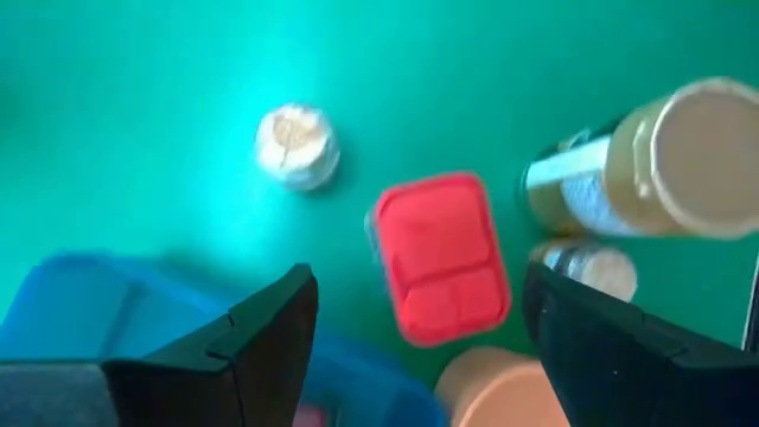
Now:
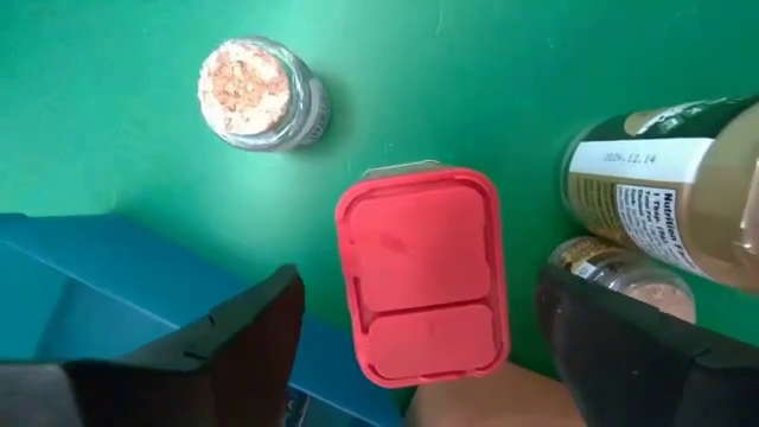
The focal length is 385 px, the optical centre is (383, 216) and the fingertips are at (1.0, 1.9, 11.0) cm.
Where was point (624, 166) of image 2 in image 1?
[562, 170]
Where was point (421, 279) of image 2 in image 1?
[441, 250]
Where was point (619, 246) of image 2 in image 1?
[573, 235]
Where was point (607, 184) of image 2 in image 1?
[555, 186]
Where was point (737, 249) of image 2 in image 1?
[637, 198]
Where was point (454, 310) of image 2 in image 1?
[468, 274]
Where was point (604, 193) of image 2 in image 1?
[554, 194]
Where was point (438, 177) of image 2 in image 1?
[444, 179]
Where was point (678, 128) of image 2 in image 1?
[590, 137]
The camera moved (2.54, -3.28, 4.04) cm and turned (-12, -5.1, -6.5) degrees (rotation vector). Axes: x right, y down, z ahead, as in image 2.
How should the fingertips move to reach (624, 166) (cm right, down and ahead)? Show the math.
In image 1: (562, 170)
Lens distortion: small
With the camera's turn undone = (562, 170) rotated by (12, 5.1, 6.5) degrees = (624, 106)
Disparity in y = 106 - 166 = -60 px
Pixels from centre = 106 - 216 = -110 px
Depth = (focal length * move down - pixels from centre * move ahead) / disparity = (385 * (-3.28) - (-110) * 4.04) / (-60) = (-1262.8 - (-444.4)) / (-60) = -818.4 / (-60) = 13.6 cm
Right of the camera = (x - centre x) * depth / focal length = (624 - 383) * 13.6 / 385 = 8.5 cm
Down from the camera = (y - centre y) * depth / focal length = (166 - 216) * 13.6 / 385 = -1.8 cm
From the fingertips = (right, down, depth) - fingertips = (8.5, -1.8, 13.6) - (1.0, 1.9, 11.0) = (7.5, -3.7, 2.6) cm
Would the fingertips close on that exact spot? no
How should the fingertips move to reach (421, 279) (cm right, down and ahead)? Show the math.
In image 1: (441, 250)
Lens distortion: small
With the camera's turn undone = (441, 250) rotated by (12, 5.1, 6.5) degrees = (477, 178)
Disparity in y = 178 - 279 = -101 px
Pixels from centre = 178 - 216 = -38 px
Depth = (focal length * move down - pixels from centre * move ahead) / disparity = (385 * (-3.28) - (-38) * 4.04) / (-101) = (-1262.8 - (-153.52)) / (-101) = -1109.28 / (-101) = 11.0 cm
Right of the camera = (x - centre x) * depth / focal length = (421 - 383) * 11.0 / 385 = 1.1 cm
Down from the camera = (y - centre y) * depth / focal length = (279 - 216) * 11.0 / 385 = 1.8 cm
From the fingertips = (right, down, depth) - fingertips = (1.1, 1.8, 11.0) - (1.0, 1.9, 11.0) = (0.1, -0.1, 0.0) cm
Would the fingertips close on that exact spot? yes
